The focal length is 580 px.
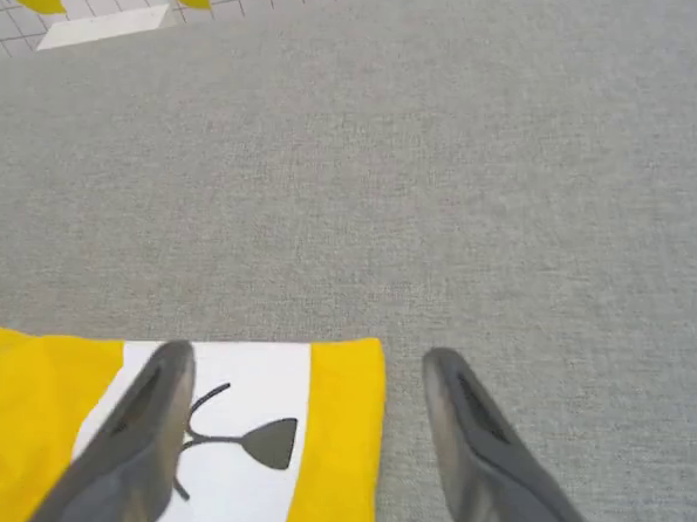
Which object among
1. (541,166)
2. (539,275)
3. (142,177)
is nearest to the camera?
(539,275)

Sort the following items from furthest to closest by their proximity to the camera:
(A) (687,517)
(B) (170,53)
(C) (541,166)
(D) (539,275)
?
(B) (170,53) > (C) (541,166) > (D) (539,275) > (A) (687,517)

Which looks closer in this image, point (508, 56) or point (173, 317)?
point (173, 317)

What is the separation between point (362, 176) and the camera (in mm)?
272

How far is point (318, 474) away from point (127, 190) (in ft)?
0.618

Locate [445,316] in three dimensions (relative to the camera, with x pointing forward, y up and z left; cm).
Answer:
(22.0, -2.1, -3.6)

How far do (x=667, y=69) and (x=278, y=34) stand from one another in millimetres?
217

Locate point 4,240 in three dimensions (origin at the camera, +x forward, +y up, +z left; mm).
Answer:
(283, 11, 178)

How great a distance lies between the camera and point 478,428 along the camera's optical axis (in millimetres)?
87

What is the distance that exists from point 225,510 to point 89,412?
0.219 ft

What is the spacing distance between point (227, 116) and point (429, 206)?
13.2 cm

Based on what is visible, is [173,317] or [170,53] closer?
[173,317]

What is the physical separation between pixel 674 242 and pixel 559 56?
0.126m

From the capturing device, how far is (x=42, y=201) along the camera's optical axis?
0.974ft

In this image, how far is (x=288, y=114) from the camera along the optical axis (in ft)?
1.021

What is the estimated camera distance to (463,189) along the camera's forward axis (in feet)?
0.846

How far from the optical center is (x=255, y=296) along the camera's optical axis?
237 millimetres

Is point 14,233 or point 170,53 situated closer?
point 14,233

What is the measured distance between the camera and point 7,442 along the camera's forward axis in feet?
0.593

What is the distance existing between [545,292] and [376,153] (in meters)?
0.104

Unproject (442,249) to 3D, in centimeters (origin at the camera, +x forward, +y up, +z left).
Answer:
(23.9, 0.4, -3.7)

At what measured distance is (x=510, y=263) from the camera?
0.756ft

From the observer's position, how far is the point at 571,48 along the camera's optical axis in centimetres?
31.4
